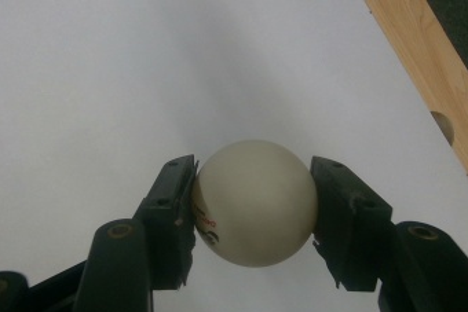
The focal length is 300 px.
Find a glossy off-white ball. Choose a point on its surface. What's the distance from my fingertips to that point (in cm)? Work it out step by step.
Where the fingertips would meet: at (246, 182), depth ~ 11.2 cm
Glossy off-white ball: at (255, 202), depth ~ 8.2 cm
Forward = object depth - fingertip depth = 8.2 - 11.2 = -3.0 cm
Right of the fingertips ~ 0.0 cm
Down from the fingertips ~ 0.4 cm
Distance = sqrt(forward**2 + right**2 + down**2) = sqrt((-3.0)**2 + 0.0**2 + 0.4**2) = 3.0 cm
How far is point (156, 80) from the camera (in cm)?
25.7
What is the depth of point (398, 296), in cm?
6.3
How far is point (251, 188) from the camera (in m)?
0.08
